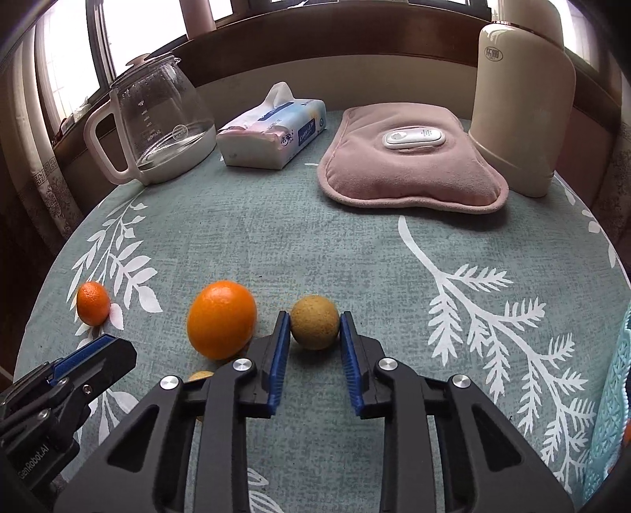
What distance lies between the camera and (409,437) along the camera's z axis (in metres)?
0.046

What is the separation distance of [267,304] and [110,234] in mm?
253

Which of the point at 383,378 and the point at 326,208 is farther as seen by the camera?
the point at 326,208

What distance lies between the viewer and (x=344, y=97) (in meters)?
0.377

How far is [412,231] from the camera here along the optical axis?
16.1 centimetres

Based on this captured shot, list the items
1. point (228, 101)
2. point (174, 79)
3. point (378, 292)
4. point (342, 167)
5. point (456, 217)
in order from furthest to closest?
1. point (228, 101)
2. point (174, 79)
3. point (342, 167)
4. point (456, 217)
5. point (378, 292)

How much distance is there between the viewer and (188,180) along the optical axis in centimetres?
27.8

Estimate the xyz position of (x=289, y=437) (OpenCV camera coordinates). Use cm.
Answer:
(-1.1, 8.7, 9.5)

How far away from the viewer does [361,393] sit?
0.229 ft

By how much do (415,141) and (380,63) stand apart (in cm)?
28.0

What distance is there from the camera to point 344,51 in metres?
0.311

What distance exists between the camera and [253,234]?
18.3cm

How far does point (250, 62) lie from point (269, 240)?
15.96 inches

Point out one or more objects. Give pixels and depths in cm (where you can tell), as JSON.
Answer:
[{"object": "smaller orange", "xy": [94, 303]}, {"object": "tissue pack", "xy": [272, 130], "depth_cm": 22.8}, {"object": "glass kettle", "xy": [158, 118]}, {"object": "desk", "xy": [316, 245], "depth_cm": 16.8}, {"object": "light blue basket", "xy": [609, 395]}, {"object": "small tan fruit", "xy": [314, 322], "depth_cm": 11.3}]

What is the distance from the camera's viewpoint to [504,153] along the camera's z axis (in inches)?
6.91

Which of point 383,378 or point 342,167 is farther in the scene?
point 342,167

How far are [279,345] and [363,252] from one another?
0.288 feet

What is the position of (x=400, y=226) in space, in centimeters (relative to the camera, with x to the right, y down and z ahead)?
(6.3, -2.4, 16.5)
